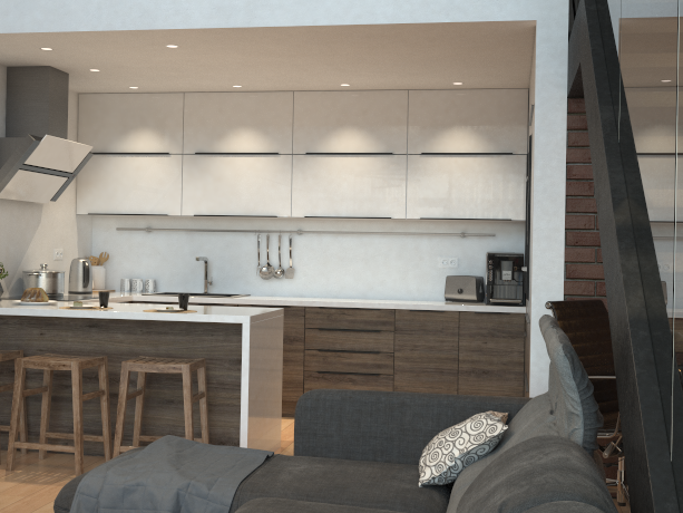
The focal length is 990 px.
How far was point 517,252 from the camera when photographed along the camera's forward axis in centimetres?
704

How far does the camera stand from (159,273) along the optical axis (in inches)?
311

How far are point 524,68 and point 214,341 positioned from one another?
2648mm

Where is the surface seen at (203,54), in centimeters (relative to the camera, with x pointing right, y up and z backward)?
(-85, 124, -603)

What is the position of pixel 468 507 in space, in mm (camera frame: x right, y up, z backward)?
(281, -555, -2201)

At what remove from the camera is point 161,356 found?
5.61 m

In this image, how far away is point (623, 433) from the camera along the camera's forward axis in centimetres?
230

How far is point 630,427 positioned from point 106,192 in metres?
6.04

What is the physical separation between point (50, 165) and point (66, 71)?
662 mm

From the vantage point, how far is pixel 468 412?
3795mm

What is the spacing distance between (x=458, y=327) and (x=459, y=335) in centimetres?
5

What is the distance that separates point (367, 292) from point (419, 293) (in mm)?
402

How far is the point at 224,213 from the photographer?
746cm

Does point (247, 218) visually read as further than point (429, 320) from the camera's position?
Yes

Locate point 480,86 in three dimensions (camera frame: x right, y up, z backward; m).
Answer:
(0.99, 1.21, -7.04)

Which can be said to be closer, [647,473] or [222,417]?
[647,473]

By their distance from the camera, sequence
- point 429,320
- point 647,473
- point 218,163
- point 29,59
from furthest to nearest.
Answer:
point 218,163 > point 429,320 > point 29,59 > point 647,473

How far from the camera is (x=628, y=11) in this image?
8.94 ft

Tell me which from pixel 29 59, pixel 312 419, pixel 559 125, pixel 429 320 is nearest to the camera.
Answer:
pixel 312 419

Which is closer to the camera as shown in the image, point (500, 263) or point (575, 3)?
point (575, 3)

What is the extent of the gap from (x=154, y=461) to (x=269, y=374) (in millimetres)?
2286

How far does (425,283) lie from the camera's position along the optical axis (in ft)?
24.7

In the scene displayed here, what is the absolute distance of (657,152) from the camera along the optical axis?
214 cm
